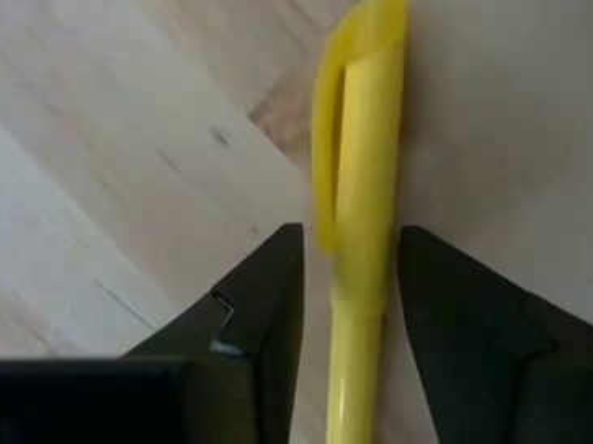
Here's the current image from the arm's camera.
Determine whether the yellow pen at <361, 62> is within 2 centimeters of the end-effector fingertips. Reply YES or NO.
NO
